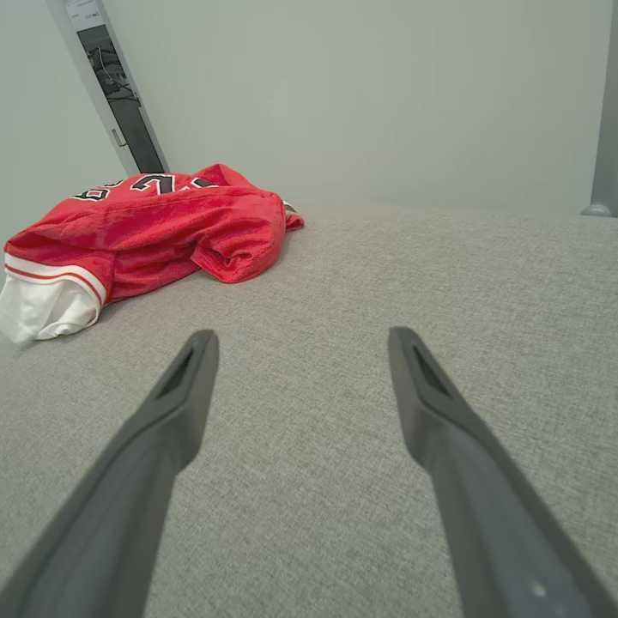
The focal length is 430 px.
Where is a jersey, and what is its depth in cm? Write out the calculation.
Pixel: (142, 236)
Edges: (2, 286), (282, 199)
Apparent size = sqrt((282 - 2)^2 + (286 - 199)^2) = 293 px
Real size ≈ 27.2 cm
Depth = focal length * real size / apparent size = 430 * 27.2 / 293 = 39.9 cm
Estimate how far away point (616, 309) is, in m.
0.23
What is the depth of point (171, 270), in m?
0.41
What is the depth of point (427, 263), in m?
0.32
